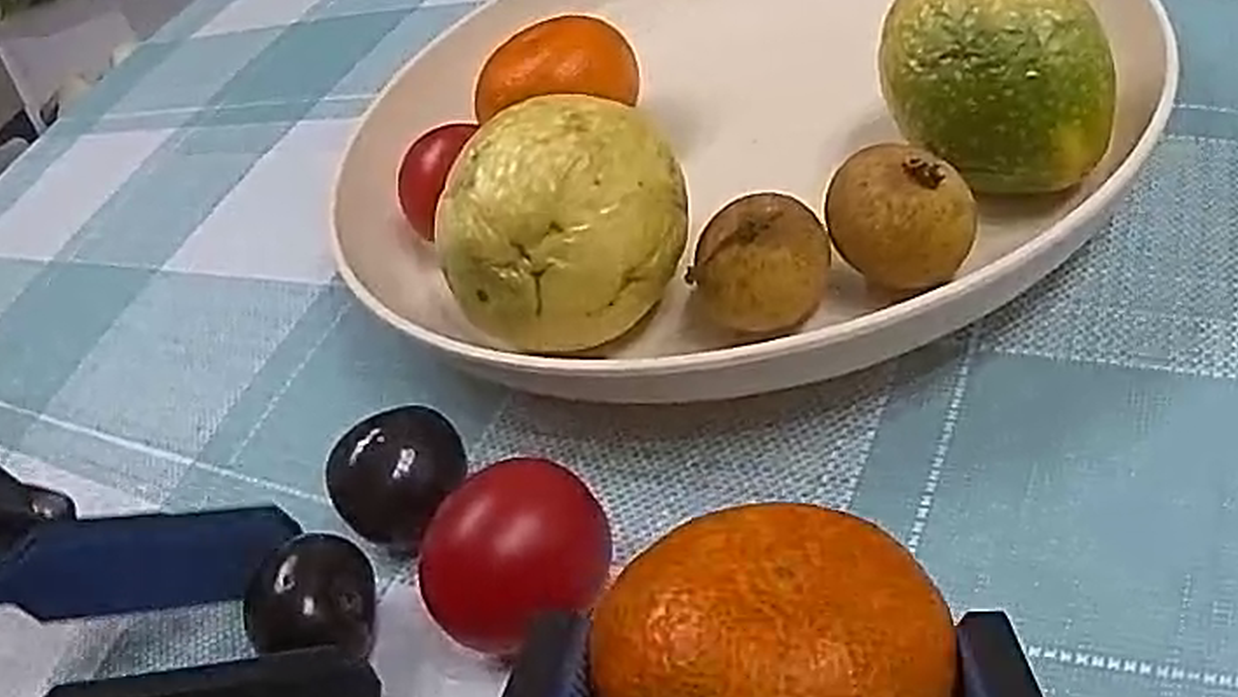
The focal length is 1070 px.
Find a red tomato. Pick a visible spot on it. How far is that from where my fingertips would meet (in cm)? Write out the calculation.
Where the fingertips would meet: at (779, 677), depth ≈ 12.9 cm
Red tomato: at (521, 544), depth ≈ 16.1 cm
Ahead = object depth - fingertip depth = 16.1 - 12.9 = 3.2 cm
Right of the fingertips ≈ -4.0 cm
Down from the fingertips ≈ -1.2 cm
Straight-line distance = √(ahead² + right² + down²) = √(3.2² + (-4.0)² + (-1.2)²) = 5.3 cm
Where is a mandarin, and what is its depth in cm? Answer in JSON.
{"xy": [772, 654], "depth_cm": 10.3}
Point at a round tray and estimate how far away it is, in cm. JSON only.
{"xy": [753, 14], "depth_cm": 31.6}
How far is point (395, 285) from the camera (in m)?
0.235
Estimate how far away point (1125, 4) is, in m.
0.249
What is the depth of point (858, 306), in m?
0.217
